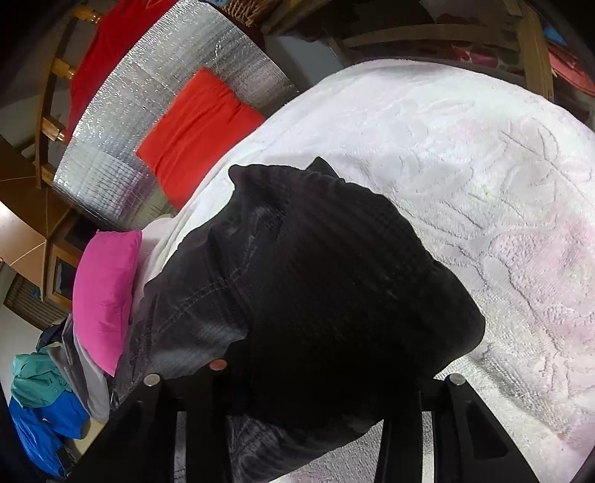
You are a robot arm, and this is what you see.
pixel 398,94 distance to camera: 223 millimetres
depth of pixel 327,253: 105 millimetres
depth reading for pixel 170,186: 613 millimetres
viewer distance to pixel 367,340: 84 millimetres
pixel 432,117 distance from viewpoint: 175 millimetres
